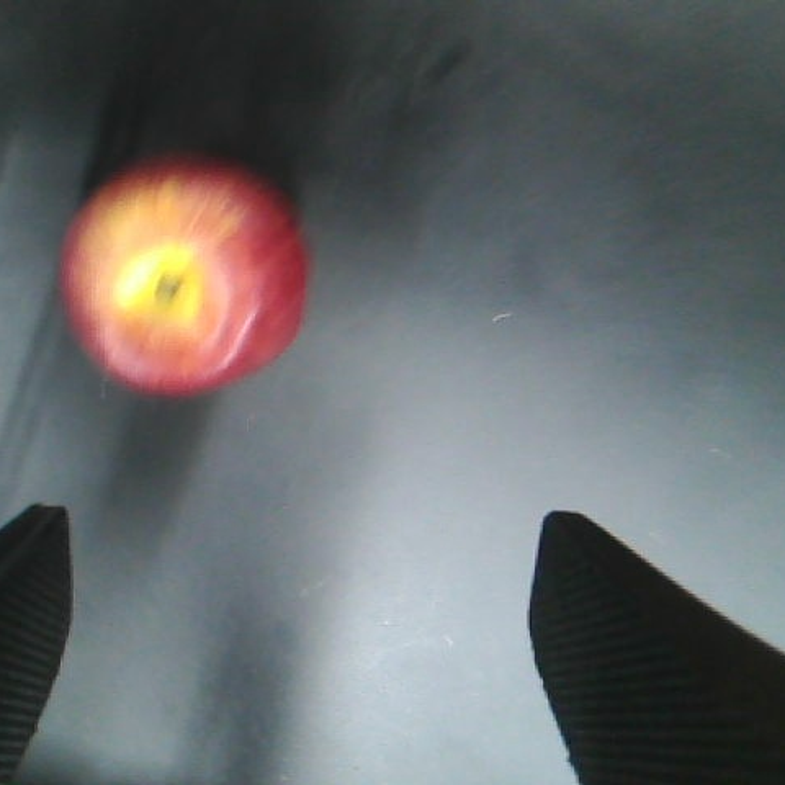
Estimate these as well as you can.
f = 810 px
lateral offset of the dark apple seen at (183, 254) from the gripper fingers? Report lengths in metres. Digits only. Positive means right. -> -0.036
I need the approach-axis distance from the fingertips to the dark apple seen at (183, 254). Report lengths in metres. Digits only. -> 0.132
